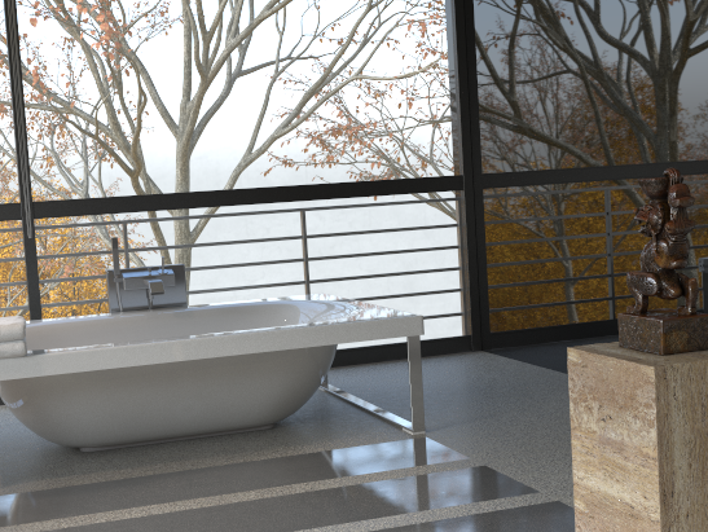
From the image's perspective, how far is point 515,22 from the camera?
6321 mm

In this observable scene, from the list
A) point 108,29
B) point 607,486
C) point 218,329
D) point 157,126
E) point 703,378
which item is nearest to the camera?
point 703,378

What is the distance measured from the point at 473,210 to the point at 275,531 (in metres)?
3.70

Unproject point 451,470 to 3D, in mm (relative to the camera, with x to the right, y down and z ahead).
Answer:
(358, 756, 4246)

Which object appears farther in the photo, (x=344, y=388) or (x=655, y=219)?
(x=344, y=388)

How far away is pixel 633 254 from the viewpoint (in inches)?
214

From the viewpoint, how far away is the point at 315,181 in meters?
8.42

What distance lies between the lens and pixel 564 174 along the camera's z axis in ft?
19.5

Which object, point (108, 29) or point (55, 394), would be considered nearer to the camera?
point (55, 394)

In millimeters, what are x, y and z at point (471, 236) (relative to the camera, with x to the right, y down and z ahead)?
(715, -181, 6996)

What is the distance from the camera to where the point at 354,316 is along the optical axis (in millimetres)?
4960

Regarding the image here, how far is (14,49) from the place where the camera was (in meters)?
6.05

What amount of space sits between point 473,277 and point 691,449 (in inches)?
188

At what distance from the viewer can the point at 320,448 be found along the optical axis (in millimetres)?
4716

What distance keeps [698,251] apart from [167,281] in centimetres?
256

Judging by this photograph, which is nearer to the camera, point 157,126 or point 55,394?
point 55,394

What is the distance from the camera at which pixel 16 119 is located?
6.07 meters

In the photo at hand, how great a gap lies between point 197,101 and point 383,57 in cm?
1056

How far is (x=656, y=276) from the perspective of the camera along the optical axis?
7.86 feet

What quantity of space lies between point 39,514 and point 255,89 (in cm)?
491

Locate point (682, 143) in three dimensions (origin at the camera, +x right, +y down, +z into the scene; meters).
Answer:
(1.42, -0.53, 5.00)

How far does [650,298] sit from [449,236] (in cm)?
379

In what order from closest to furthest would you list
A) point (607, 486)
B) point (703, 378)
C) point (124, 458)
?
point (703, 378) → point (607, 486) → point (124, 458)
